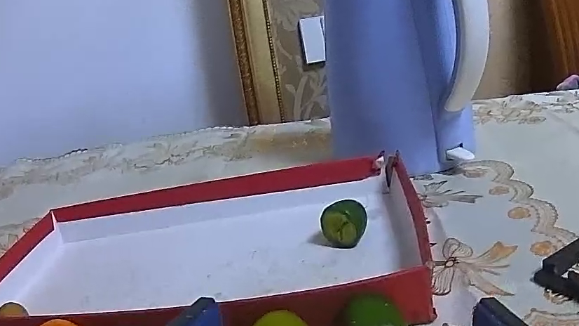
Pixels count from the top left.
Lit by the same flash from equal distance, which of the cut green fruit at 344,218 or the blue kettle would block more of the light? The blue kettle.
If you pan a magnifier upward starting at the photo's bottom edge, which of the cut green fruit at 344,218 or the blue kettle does it pass over first? The cut green fruit.
Would it be wrong to call the cut green fruit at 344,218 the larger one compared with the blue kettle? Yes.
